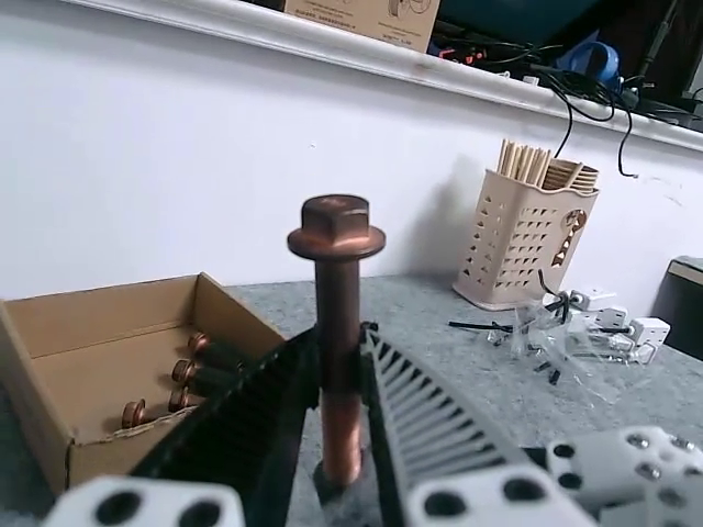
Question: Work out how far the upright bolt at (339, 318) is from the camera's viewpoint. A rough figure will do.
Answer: It's about 11 centimeters away.

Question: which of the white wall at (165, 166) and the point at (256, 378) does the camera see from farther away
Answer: The white wall at (165, 166) is further.

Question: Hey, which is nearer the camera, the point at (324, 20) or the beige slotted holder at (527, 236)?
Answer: It's the point at (324, 20).

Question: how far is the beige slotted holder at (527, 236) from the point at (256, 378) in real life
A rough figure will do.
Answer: ~61 centimeters

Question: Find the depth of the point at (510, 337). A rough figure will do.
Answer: Looks like 55 centimeters.

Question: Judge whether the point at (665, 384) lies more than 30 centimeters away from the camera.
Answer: yep

